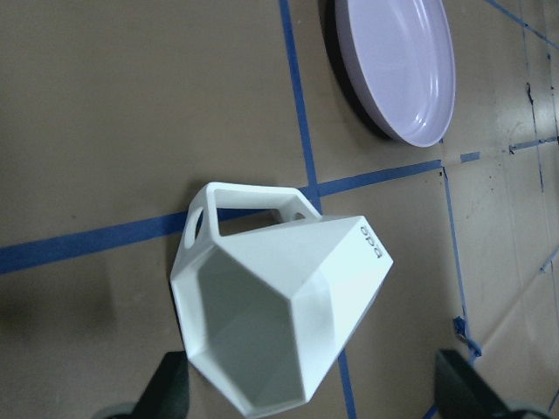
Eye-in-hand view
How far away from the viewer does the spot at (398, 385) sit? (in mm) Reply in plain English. The spot at (398, 385) lies at roughly 357 mm from the camera.
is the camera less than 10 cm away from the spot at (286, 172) nope
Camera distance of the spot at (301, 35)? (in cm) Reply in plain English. Relative to the camera, the spot at (301, 35) sits at a depth of 29.4 cm.
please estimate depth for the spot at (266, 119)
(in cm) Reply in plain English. Measured from the camera, the spot at (266, 119) is 26.2 cm away.
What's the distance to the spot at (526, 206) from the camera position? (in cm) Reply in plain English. In camera coordinates, the spot at (526, 206) has a depth of 71.9 cm.
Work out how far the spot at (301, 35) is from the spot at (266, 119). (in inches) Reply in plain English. From the spot at (301, 35) to the spot at (266, 119) it is 3.1 in.
